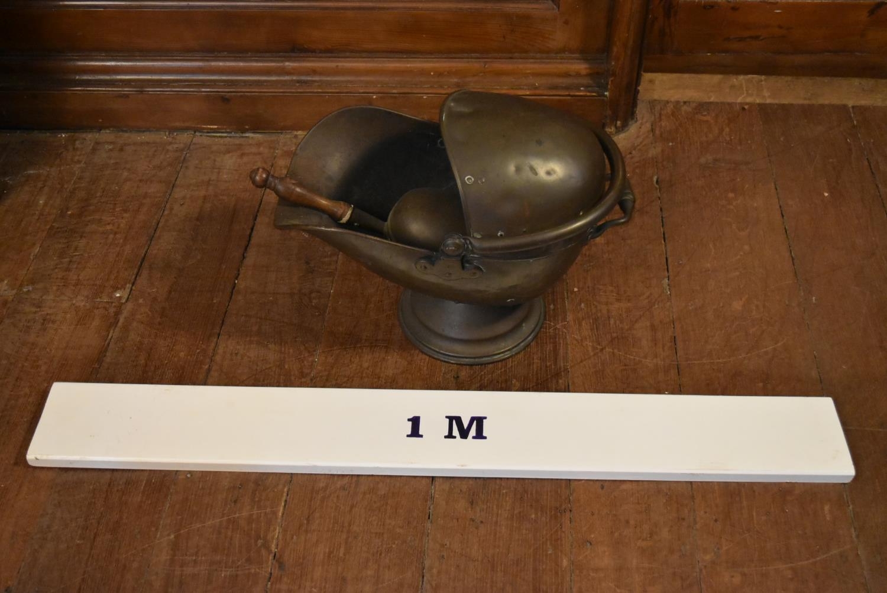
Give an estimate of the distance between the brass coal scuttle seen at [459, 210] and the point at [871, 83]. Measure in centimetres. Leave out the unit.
91
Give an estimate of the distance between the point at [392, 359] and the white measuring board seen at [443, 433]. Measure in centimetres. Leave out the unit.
16
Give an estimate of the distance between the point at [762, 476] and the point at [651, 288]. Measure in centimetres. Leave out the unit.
34
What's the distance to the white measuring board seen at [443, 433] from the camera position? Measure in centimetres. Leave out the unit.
168
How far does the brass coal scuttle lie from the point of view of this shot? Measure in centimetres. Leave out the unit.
162
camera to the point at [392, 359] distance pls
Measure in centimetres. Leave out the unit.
178
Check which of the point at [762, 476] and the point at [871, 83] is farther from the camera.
point at [871, 83]
